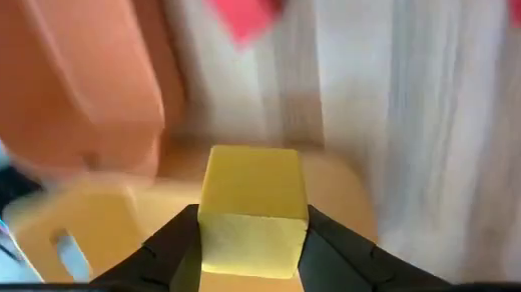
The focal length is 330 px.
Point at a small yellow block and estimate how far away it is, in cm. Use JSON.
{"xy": [251, 215], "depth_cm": 8.5}
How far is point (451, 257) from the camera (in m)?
0.28
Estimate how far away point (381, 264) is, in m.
0.07
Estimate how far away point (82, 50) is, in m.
0.27
